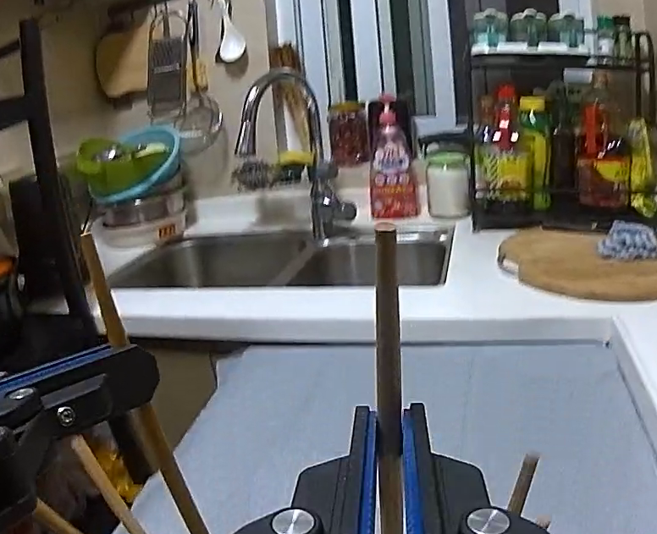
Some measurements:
Query: What depth would a depth sensor at the camera report for the surface at (292,527), in centimetres? Just the number.
Result: 7.7
Query: The surface at (158,74) and the surface at (308,349): which one is nearer to the camera?
Result: surface at (308,349)
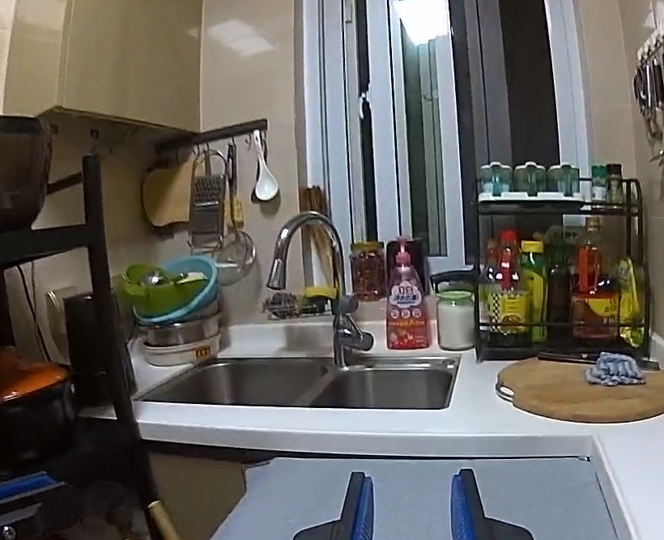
Query: What depth would a depth sensor at the camera report for the surface at (458,182), in centimetres? Just the number.
Result: 132.7
Query: The surface at (606,505) and the surface at (495,345): which one is nearer to the camera?
Result: surface at (606,505)
